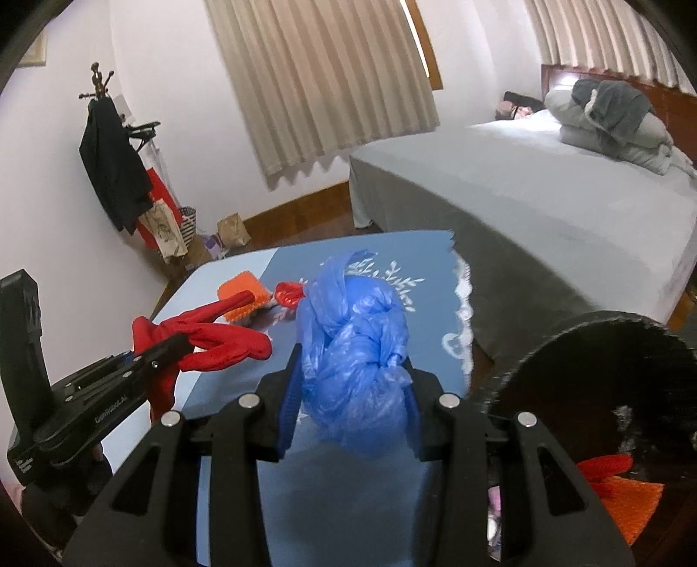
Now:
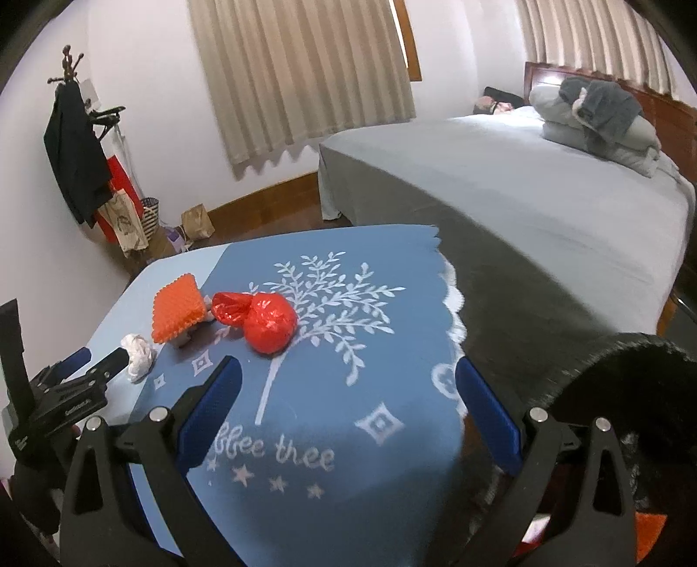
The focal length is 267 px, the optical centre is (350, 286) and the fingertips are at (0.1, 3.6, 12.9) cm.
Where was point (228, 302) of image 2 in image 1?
[289, 289]
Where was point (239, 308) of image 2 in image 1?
[296, 294]
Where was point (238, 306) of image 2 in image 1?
[295, 293]
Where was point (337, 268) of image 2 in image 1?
[372, 266]
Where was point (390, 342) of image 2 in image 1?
[413, 319]
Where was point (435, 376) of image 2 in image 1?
[445, 342]
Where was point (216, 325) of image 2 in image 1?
[275, 310]
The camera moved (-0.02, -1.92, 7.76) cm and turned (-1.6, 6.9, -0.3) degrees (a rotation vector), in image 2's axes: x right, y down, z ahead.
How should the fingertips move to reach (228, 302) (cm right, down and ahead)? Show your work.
Match in image 1: (289, 289)
Lens distortion: too large to triangulate
Estimated depth ≈ 22.5 cm
Right of the camera ≈ -11.0 cm
Down from the camera ≈ 1.5 cm
From the fingertips = (right, down, depth) - fingertips = (-11.0, 1.5, 22.5) - (0.1, 3.6, 12.9) = (-11.1, -2.1, 9.6) cm
Would closing now pinch that exact spot? no
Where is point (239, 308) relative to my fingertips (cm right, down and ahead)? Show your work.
Match in image 1: (296, 294)
Lens distortion: too large to triangulate
Estimated depth ≈ 23.0 cm
Right of the camera ≈ -10.2 cm
Down from the camera ≈ 2.1 cm
From the fingertips = (right, down, depth) - fingertips = (-10.2, 2.1, 23.0) - (0.1, 3.6, 12.9) = (-10.3, -1.5, 10.1) cm
Would closing now pinch that exact spot? no
